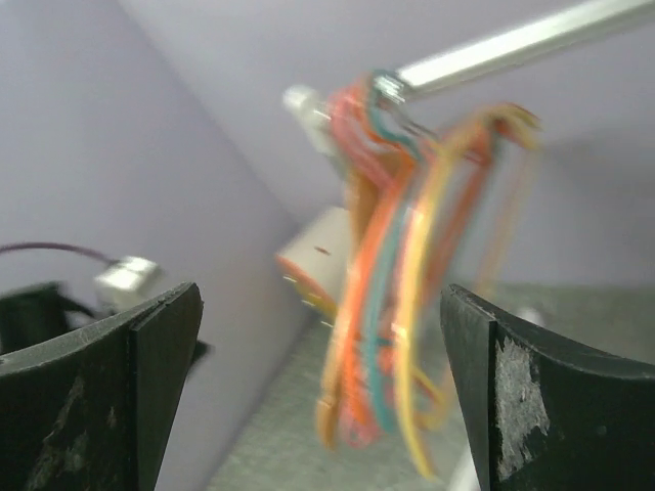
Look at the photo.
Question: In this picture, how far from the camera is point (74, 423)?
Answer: around 77 mm

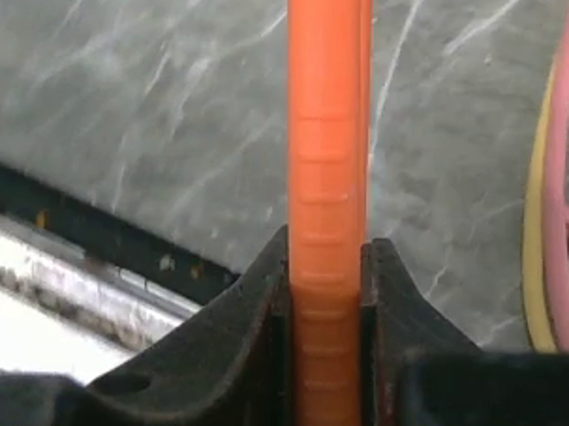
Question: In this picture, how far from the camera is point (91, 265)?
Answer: around 282 mm

